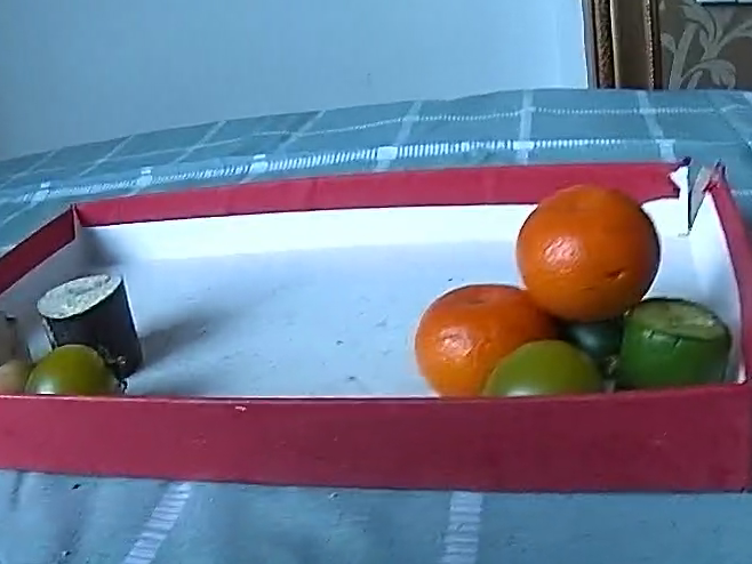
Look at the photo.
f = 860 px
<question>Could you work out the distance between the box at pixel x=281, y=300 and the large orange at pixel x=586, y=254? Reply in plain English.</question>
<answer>The distance is about 16.1 cm.</answer>
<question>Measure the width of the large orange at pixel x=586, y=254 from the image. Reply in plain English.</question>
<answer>Just about 4.4 cm.</answer>
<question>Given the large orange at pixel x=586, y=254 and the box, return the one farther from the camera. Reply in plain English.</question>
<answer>That's the box.</answer>
